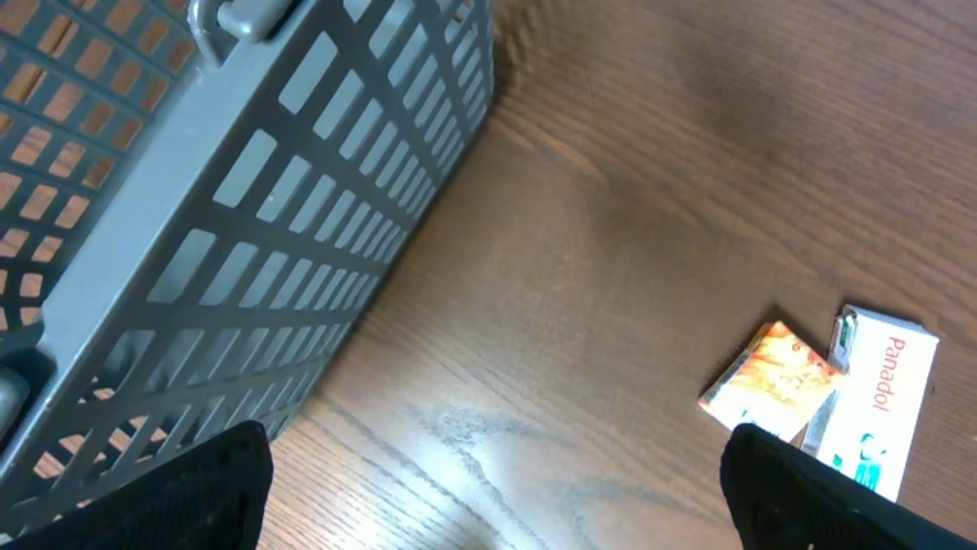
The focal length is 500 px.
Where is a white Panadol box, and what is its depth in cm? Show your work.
Location: (883, 349)
Edge pixels: (834, 393), (916, 416)
Apparent size = √((916 - 834)² + (416 - 393)²) = 85 px
Actual size ≈ 5.1 cm
Depth = focal length × actual size / apparent size = 500 × 5.1 / 85 = 30.0 cm
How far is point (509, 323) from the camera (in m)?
0.372
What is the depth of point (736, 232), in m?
0.357
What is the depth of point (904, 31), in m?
0.358
